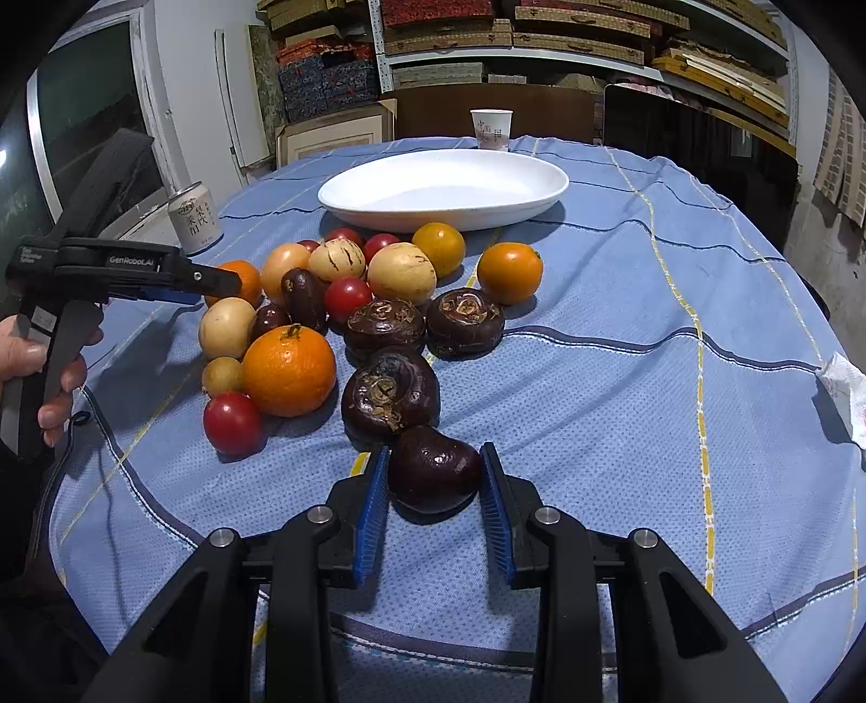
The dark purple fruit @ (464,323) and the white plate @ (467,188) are 25.1 centimetres apart.
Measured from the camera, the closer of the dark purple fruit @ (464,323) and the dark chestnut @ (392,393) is the dark chestnut.
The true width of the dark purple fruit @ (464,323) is 4.0 centimetres.
